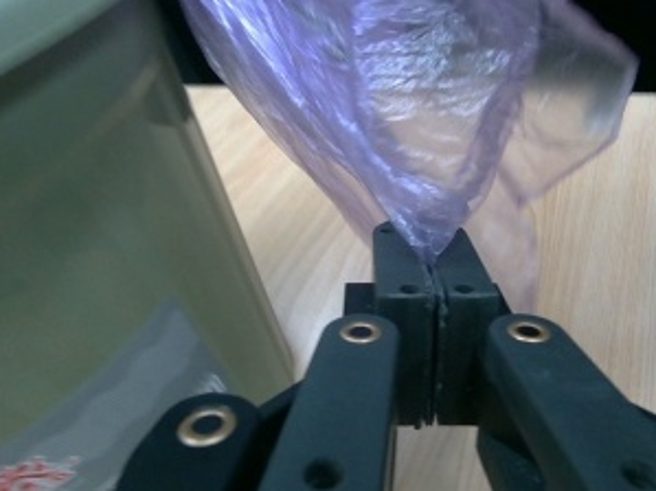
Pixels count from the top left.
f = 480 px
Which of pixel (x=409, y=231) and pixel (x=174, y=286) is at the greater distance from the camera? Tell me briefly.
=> Pixel (x=174, y=286) is more distant.
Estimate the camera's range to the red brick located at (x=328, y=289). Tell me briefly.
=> I don't see any red brick in this image.
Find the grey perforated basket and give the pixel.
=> I can't spot any grey perforated basket.
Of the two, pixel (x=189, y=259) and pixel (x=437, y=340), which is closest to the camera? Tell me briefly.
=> It's pixel (x=437, y=340).
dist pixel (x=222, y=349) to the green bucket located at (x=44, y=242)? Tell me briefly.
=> That's roughly 7.5 centimetres.
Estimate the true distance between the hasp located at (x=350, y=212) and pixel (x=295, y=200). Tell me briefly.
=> I'd need a view that shows the hasp, and this one doesn't.
